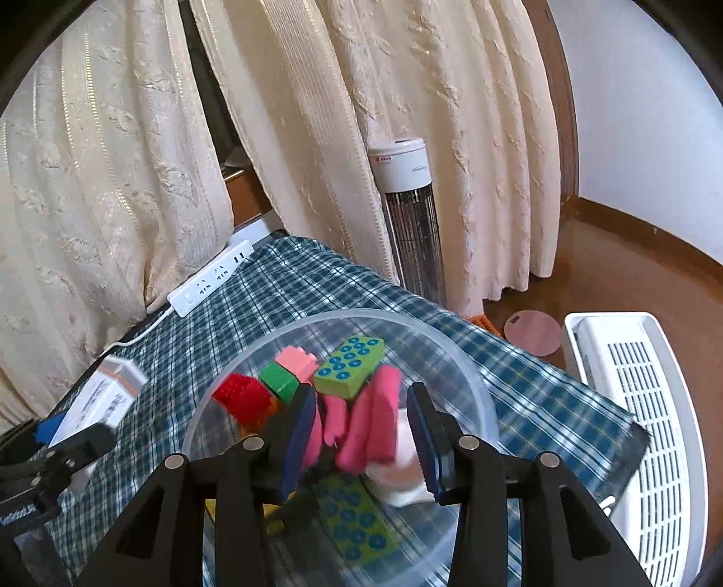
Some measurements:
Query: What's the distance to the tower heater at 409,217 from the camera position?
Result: approximately 56.8 cm
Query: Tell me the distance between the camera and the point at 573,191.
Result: approximately 157.0 cm
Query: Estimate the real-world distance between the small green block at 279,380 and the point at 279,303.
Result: approximately 16.4 cm
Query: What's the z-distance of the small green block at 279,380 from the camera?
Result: approximately 20.1 cm
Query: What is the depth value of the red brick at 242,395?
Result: approximately 17.4 cm
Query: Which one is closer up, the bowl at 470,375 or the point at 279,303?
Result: the bowl at 470,375
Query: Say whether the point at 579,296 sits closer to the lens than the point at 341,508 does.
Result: no
